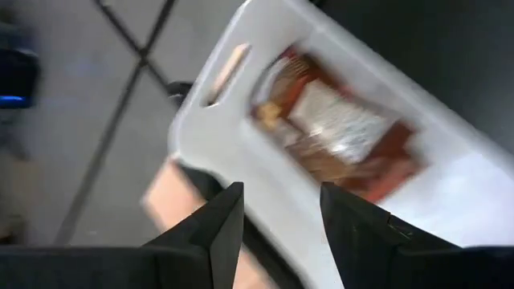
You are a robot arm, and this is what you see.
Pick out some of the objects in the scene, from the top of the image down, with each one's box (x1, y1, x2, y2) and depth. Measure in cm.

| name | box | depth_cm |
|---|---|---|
| white plastic bin | [169, 0, 514, 289] | 18.3 |
| brown snack package | [253, 47, 421, 201] | 20.9 |

